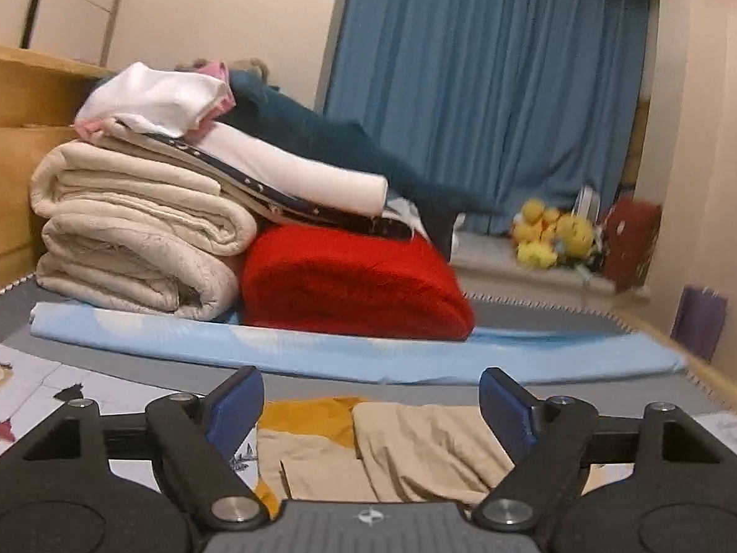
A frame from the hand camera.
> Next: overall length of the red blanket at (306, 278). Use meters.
Around 0.538 m long.
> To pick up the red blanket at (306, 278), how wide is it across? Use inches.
Something like 9.6 in.
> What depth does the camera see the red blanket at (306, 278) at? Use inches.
I'd say 41.8 in.
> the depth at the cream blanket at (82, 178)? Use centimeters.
It's roughly 100.5 cm from the lens.
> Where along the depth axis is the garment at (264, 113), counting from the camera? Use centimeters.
119.7 cm from the camera.
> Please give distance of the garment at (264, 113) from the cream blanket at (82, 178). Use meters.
0.526 m
